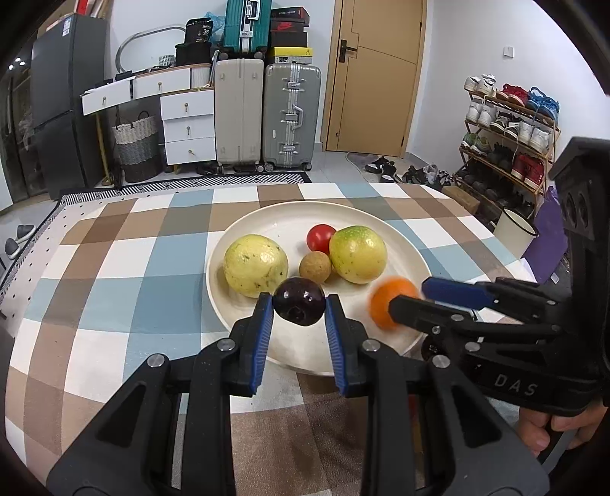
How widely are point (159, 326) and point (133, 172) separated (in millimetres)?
1982

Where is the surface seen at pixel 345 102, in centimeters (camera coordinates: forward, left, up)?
(212.8, -49.2, 143.3)

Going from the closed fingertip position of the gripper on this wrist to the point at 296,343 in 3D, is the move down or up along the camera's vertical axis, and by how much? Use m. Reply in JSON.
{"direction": "down", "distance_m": 0.055}

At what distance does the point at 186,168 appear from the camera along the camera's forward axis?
182.5cm

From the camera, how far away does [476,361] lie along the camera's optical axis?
8.8 centimetres

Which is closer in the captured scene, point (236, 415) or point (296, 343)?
point (236, 415)

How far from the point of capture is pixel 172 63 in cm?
131.3

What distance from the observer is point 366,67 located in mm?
1904

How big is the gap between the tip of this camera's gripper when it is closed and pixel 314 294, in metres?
0.015

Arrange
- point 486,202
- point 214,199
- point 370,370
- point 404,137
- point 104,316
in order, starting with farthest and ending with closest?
point 404,137 > point 486,202 > point 214,199 > point 104,316 > point 370,370

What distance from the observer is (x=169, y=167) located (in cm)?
174.7

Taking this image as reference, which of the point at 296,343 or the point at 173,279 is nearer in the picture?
the point at 296,343

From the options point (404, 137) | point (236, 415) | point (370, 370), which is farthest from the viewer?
point (404, 137)

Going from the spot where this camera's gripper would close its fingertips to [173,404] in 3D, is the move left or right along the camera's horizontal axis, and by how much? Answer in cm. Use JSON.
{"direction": "left", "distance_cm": 4.2}

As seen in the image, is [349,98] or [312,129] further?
[349,98]

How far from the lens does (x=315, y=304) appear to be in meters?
0.118

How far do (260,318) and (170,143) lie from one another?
191.8 cm

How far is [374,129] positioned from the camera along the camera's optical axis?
2.380 m

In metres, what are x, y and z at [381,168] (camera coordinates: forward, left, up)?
(2.023, -0.767, 0.659)

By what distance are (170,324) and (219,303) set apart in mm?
60

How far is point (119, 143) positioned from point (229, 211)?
1887mm

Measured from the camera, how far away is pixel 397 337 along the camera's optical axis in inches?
7.17

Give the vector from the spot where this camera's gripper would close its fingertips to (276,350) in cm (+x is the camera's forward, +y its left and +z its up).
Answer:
(5.1, 1.8, -5.8)

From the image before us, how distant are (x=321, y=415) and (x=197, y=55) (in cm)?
196.4

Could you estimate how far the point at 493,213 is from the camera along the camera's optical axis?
1.294m

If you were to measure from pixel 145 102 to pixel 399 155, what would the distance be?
2.863 m

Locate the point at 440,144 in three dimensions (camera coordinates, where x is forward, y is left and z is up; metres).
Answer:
(2.122, -1.578, 1.069)
